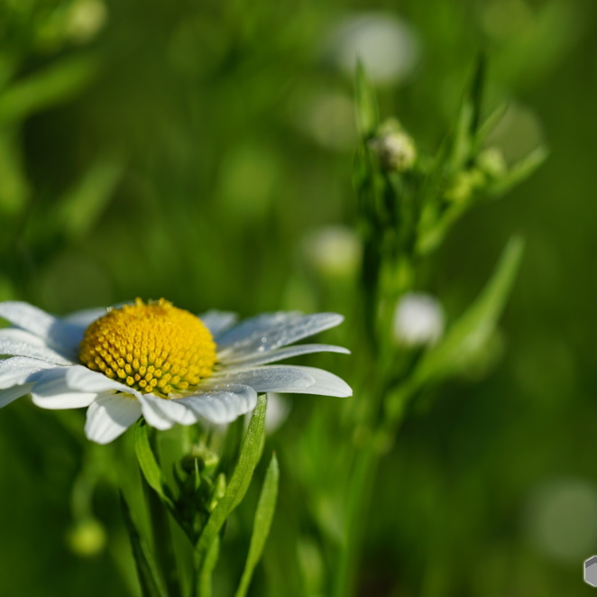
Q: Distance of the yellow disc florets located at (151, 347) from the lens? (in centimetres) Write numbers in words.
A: Fourteen centimetres
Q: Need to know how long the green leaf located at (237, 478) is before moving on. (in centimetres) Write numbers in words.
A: Two centimetres
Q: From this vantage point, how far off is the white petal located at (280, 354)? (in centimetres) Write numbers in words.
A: Fourteen centimetres
